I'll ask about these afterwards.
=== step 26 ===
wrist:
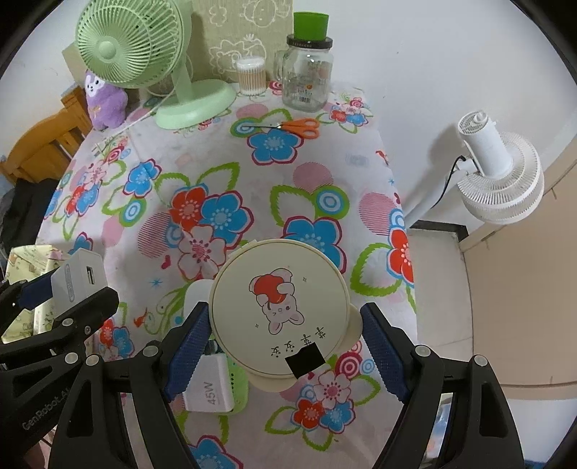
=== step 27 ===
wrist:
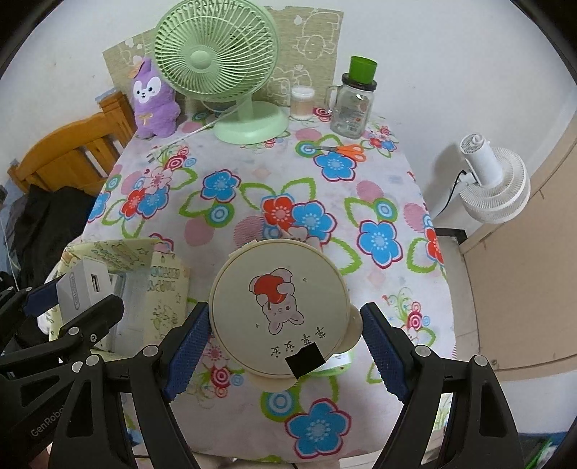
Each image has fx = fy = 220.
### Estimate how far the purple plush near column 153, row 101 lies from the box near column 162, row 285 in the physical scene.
Around 44.3 centimetres.

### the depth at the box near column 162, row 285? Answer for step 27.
Estimated at 21.5 centimetres.

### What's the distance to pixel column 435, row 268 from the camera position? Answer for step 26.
It's about 100.8 centimetres away.

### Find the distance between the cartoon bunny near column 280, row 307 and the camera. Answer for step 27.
Roughly 11.0 centimetres from the viewpoint.

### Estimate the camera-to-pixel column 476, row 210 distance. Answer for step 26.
Somewhere near 40.4 centimetres.

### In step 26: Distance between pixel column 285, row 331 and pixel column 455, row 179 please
60.5 centimetres or so.

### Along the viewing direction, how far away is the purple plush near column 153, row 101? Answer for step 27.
Somewhere near 36.4 centimetres.

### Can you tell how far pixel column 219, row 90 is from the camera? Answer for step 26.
About 35.1 centimetres.

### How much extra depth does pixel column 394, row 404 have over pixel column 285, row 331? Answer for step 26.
About 7.5 centimetres.

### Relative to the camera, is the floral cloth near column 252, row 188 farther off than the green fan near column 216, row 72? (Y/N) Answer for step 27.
Y.

